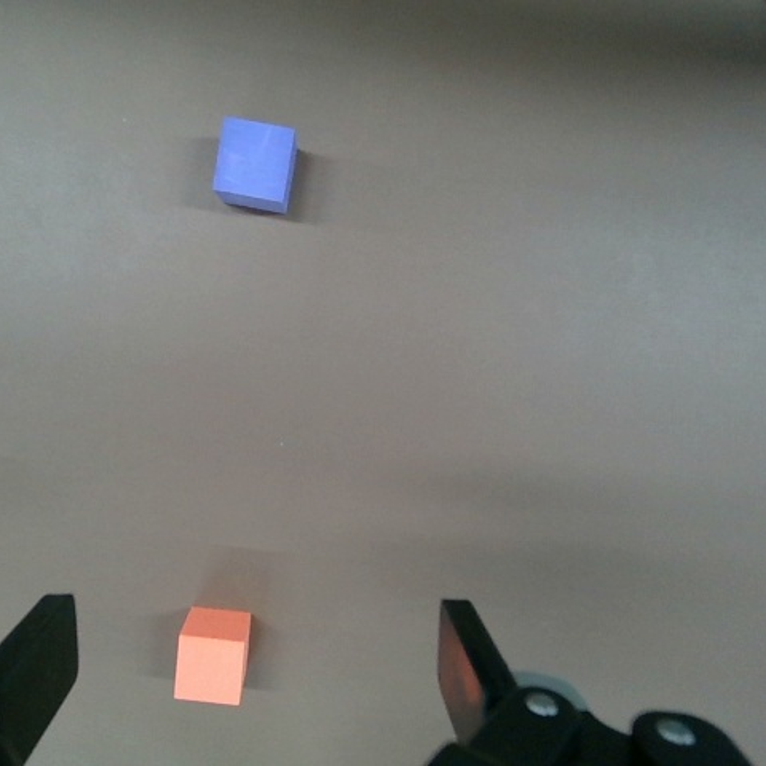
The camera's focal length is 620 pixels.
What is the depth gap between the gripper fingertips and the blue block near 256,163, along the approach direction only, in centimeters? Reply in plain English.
Ignoring sideways offset, the blue block near 256,163 is ahead of the fingertips along the tool axis by 37.2cm.
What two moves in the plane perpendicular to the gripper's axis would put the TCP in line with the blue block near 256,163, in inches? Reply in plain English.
In the gripper's own frame, pointing the fingers straight at the blue block near 256,163 calls for a shift of 1.0in to the left and 7.9in up.
